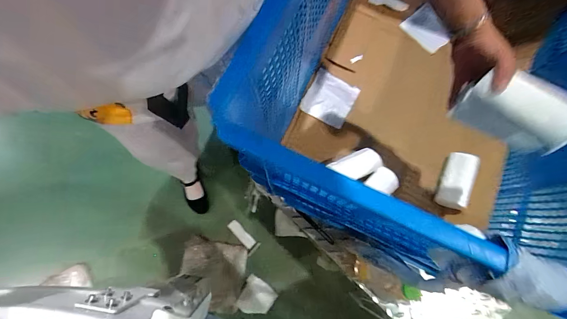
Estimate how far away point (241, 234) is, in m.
1.175
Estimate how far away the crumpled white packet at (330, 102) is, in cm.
79.0
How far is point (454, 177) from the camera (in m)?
0.657
